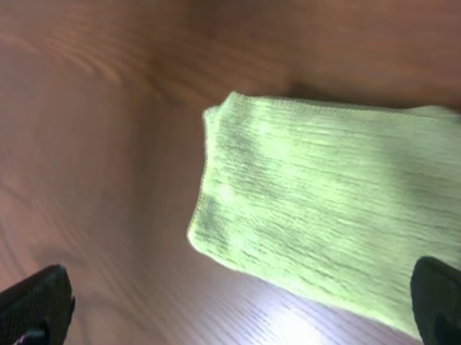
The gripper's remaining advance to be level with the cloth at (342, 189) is 8.3 cm.
